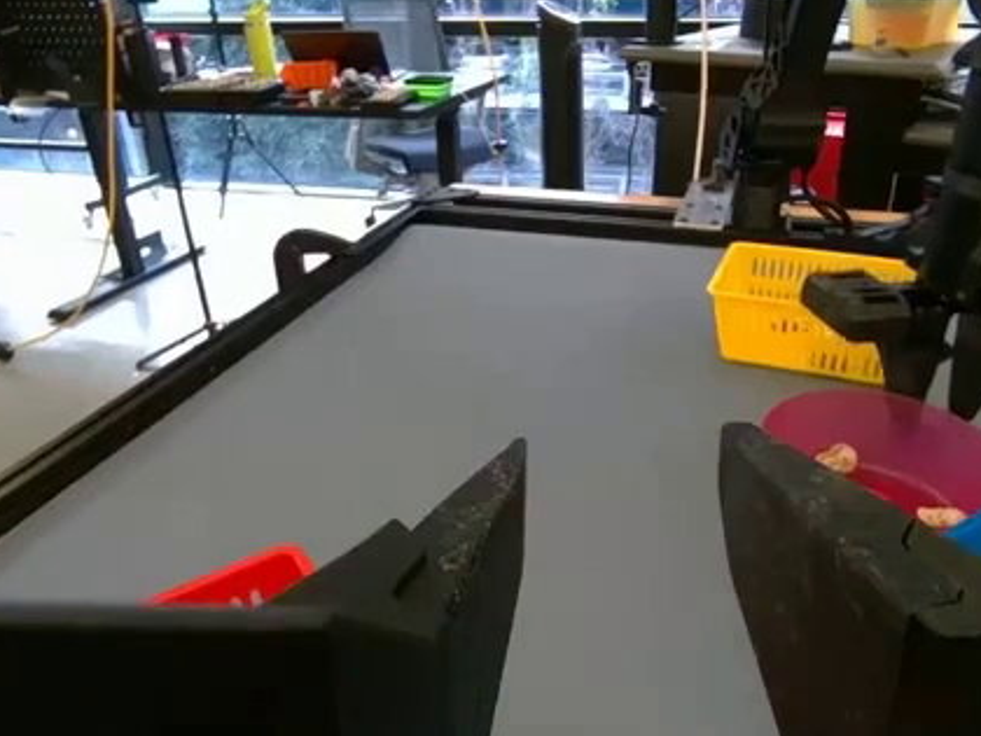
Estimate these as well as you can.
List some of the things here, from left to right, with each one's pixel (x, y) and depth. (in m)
1. red plastic basket: [258, 578]; 0.295 m
2. orange box: [300, 75]; 2.358 m
3. black laptop: [358, 50]; 2.451 m
4. green bowl: [426, 87]; 2.354 m

